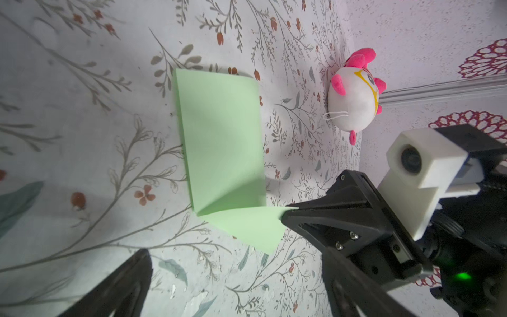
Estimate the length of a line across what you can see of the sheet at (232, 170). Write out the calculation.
True size ≈ 18.1 cm
Endpoints: (202, 71), (257, 249)
Apparent size = √((257 − 202)² + (249 − 71)²) = 186 px
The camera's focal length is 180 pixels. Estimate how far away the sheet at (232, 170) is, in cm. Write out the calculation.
Depth = focal length × true size / apparent size = 180 × 18.1 / 186 = 17.5 cm
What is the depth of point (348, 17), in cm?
47.9
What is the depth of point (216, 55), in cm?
15.4
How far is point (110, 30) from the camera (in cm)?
9.9
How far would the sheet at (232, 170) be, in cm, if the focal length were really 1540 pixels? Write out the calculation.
Depth = focal length × true size / apparent size = 1540 × 18.1 / 186 = 149.9 cm
